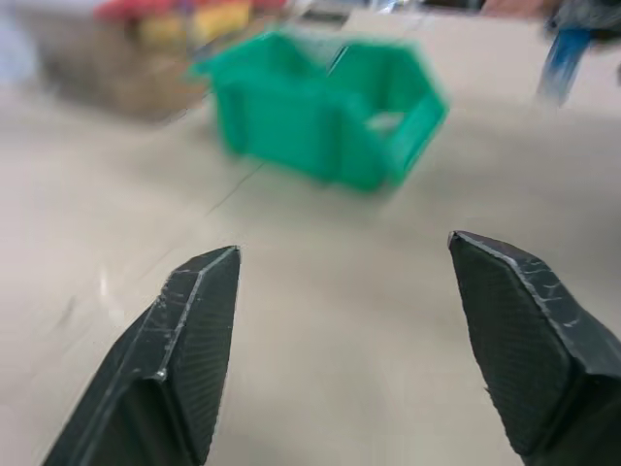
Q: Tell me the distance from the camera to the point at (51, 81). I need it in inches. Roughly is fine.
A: approx. 18 inches
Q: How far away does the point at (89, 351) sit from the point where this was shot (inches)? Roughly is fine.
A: approx. 7 inches
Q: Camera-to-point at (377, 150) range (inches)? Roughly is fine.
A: approx. 10 inches
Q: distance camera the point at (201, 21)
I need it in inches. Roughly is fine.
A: approx. 15 inches
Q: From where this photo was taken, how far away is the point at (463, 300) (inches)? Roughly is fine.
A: approx. 4 inches
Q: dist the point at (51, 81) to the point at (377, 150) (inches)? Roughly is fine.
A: approx. 17 inches
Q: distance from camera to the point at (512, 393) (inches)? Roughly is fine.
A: approx. 3 inches
